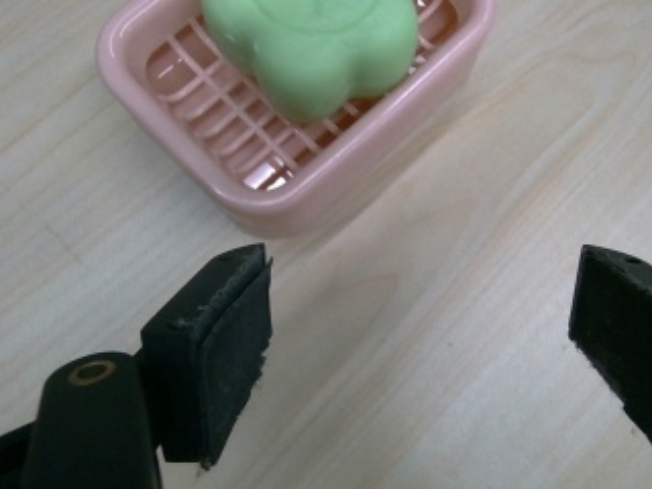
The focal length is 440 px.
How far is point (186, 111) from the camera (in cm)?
15.5
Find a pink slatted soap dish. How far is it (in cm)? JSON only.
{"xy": [288, 192], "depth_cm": 13.5}
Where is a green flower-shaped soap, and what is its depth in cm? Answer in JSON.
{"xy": [310, 49], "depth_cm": 12.2}
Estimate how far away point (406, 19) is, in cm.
12.8
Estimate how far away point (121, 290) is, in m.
0.15
